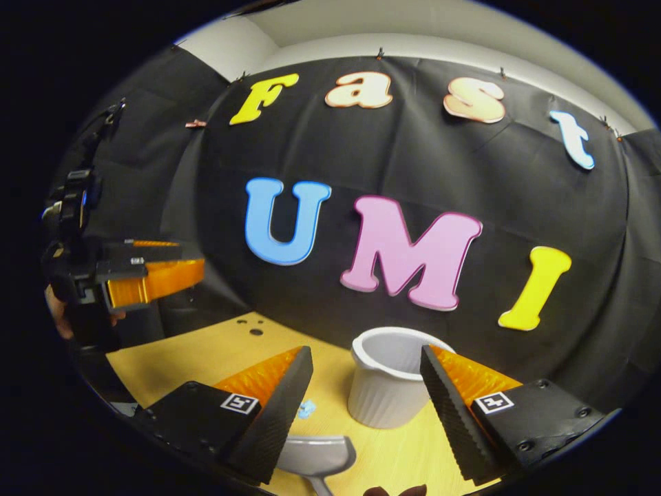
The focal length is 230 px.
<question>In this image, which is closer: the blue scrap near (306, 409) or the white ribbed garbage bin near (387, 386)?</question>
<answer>The white ribbed garbage bin</answer>
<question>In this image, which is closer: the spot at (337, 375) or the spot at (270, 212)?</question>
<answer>The spot at (337, 375)</answer>
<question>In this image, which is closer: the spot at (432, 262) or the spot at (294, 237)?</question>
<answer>The spot at (432, 262)</answer>
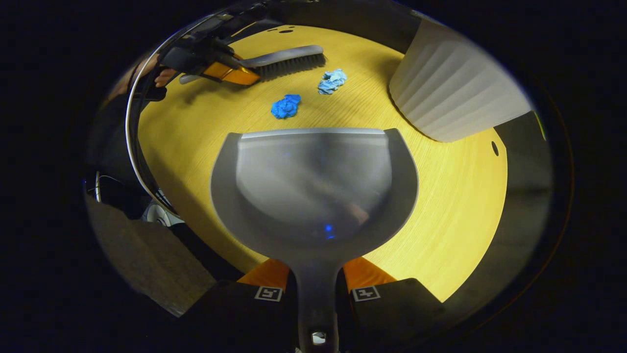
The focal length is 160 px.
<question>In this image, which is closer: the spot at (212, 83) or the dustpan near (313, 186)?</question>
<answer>The dustpan near (313, 186)</answer>
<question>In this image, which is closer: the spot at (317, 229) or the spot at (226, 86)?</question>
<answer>The spot at (317, 229)</answer>
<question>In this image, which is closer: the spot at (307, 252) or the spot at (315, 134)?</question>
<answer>The spot at (307, 252)</answer>
